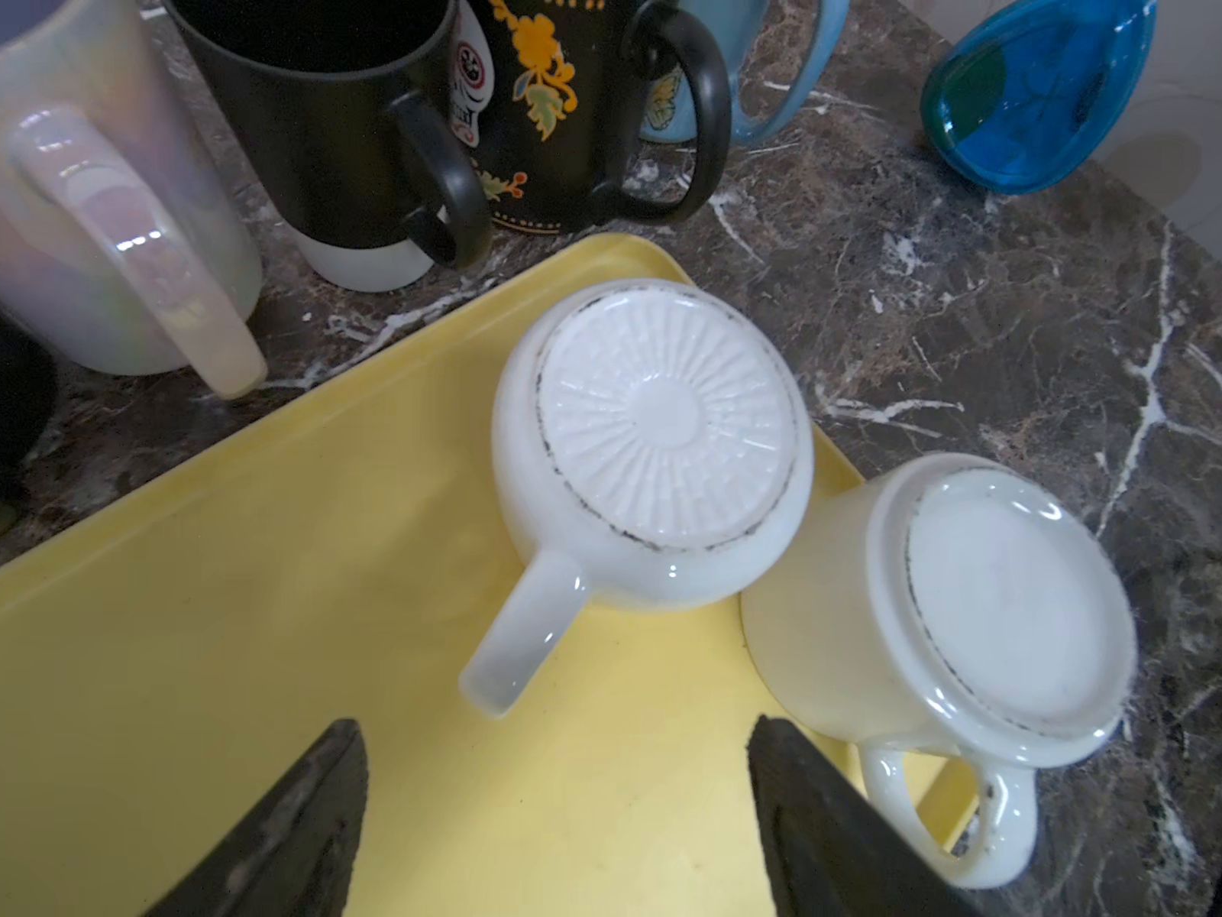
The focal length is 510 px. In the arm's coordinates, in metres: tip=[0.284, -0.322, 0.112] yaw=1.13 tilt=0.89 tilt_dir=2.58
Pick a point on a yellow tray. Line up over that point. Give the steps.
Yellow tray: at (151, 675)
Spot straight below the gripper: (517, 730)
Gap right in the image ≈ -0.124 m
Gap up in the image ≈ 0.018 m
Image right, in the arm's axes = (cos(yaw), sin(yaw)) = (cos(1.13), sin(1.13)) = (0.427, 0.904)
Image up, in the arm's axes = (-sin(yaw), cos(yaw)) = (-0.904, 0.427)
Move = gap right × image right + gap up × image up = -0.124 × (0.427, 0.904) + 0.018 × (-0.904, 0.427) = (-0.069, -0.104) m
Target = tip + move = (0.284, -0.322) + (-0.069, -0.104) = (0.215, -0.426) m
Length of the move = √((-0.069)² + (-0.104)²) = 0.125 m
Already lined up (within 0.02 m)? 0.125 ≥ 0.02, so no
